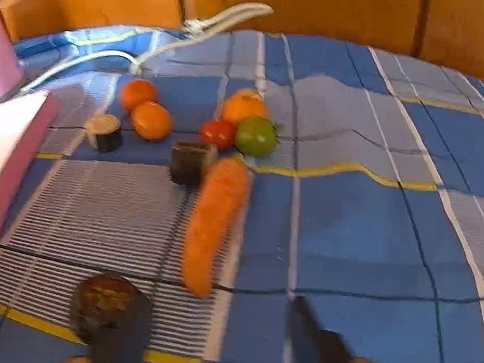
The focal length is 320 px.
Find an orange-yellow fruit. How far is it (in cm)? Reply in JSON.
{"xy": [245, 108], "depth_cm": 26.7}
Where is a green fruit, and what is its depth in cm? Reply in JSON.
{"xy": [255, 135], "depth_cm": 24.8}
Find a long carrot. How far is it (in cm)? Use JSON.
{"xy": [215, 221], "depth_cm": 19.4}
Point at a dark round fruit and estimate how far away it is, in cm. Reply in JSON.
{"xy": [104, 307], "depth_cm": 15.3}
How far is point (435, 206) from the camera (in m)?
0.213
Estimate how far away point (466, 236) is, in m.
0.190
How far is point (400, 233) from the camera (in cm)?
19.9
